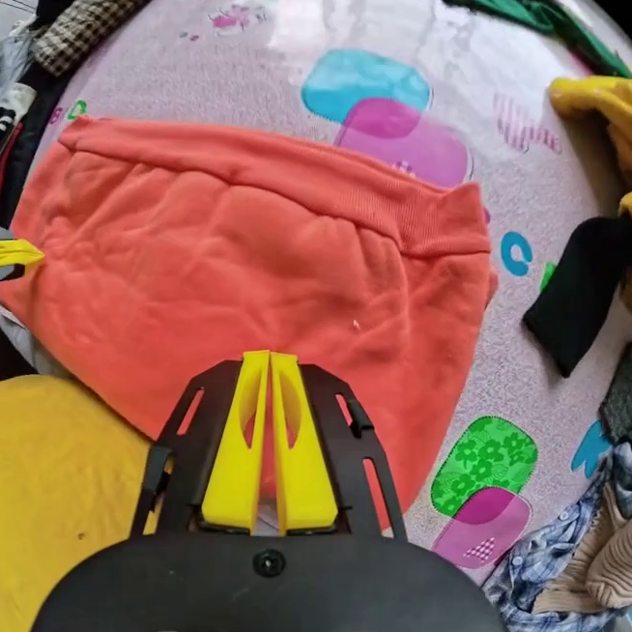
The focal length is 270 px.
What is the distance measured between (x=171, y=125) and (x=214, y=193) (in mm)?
115

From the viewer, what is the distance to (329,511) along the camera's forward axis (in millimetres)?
56

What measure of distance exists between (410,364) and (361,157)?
179 millimetres

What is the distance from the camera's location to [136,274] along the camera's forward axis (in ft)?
0.682

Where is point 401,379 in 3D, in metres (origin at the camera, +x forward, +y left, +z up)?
(0.221, -0.073, -0.051)

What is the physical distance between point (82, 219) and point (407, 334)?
355 mm

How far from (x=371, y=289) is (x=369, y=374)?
6.9cm

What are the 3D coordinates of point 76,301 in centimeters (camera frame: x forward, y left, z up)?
(20.9, 24.5, 2.3)

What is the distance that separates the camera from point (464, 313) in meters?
0.200

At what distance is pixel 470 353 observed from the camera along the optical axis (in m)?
0.195

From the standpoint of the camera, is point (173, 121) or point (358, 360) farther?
point (173, 121)

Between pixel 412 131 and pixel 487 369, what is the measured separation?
0.260 metres

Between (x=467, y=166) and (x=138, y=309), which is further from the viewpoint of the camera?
(x=467, y=166)

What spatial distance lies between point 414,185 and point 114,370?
319 millimetres

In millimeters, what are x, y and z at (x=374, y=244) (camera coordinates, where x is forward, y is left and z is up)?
(211, -47, 57)

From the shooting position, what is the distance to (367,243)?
8.30 inches

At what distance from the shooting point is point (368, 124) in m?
0.258

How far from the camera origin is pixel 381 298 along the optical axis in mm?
218

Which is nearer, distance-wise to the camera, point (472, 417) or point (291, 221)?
point (291, 221)

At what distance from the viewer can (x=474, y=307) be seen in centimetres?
19.7

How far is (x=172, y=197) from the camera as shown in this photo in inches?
8.22
